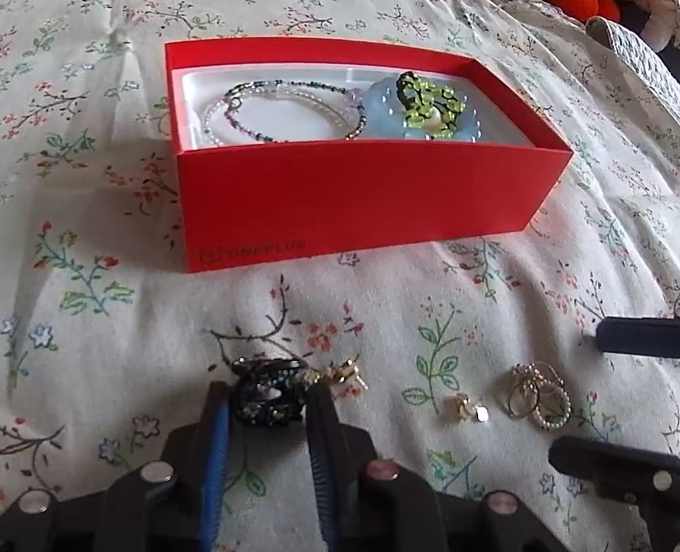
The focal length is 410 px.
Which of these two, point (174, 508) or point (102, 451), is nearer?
point (174, 508)

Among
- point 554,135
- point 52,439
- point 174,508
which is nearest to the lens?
point 174,508

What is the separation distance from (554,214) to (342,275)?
5.92 inches

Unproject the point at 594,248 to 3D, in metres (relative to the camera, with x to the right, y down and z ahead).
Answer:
(0.158, -0.018, 0.213)

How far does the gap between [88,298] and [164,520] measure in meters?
0.094

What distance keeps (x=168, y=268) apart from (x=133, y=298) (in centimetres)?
1.9

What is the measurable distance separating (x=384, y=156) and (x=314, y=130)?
0.043 metres

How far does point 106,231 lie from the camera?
14.3cm

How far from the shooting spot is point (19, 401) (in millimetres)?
96

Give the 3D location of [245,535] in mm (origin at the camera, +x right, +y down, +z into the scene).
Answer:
(-24, 75, 97)

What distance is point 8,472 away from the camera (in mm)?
82

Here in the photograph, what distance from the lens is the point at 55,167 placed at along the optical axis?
15.7 cm

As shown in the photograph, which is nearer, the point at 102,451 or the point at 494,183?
the point at 102,451

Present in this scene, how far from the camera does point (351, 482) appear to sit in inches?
2.94

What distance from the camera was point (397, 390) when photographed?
13.9 centimetres

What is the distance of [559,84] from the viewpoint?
37.0 centimetres

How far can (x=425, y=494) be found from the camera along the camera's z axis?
7.1 centimetres

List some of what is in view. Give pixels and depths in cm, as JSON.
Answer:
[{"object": "dark beaded brooch", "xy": [269, 394], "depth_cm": 11.0}, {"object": "small gold earring", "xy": [466, 407], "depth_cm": 14.2}, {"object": "red box", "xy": [349, 209], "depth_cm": 14.8}]
